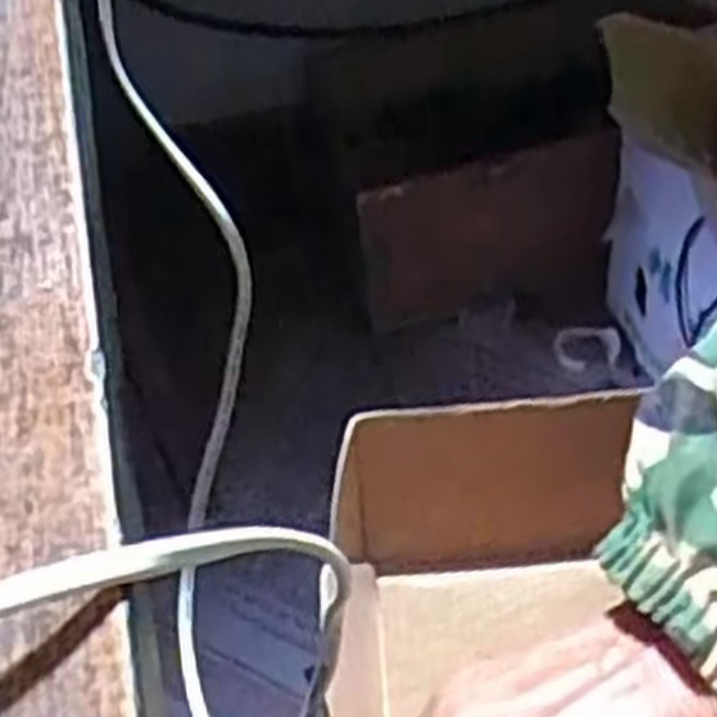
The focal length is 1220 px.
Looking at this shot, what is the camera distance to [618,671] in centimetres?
31.8

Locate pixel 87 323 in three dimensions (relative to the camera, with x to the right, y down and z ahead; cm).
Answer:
(-5.3, -0.7, 23.6)

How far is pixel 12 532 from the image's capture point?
0.685 feet

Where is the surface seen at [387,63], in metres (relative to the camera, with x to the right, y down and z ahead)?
(0.033, -0.335, 1.370)

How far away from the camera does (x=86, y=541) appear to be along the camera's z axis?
207 millimetres

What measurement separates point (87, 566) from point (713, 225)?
76.4 centimetres

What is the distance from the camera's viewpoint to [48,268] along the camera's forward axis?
0.24m

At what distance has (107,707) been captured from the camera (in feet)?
0.62

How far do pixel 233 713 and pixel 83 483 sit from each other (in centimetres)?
88.0

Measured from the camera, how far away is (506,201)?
121.3cm

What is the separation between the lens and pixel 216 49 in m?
1.30

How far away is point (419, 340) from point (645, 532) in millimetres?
962

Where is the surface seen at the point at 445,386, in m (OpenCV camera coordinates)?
(0.091, 0.028, 1.272)

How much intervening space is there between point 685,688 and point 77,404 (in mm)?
176

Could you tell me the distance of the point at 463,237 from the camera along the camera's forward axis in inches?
49.53

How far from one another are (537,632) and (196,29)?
101.5 cm

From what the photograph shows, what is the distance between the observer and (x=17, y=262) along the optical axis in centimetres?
24.7
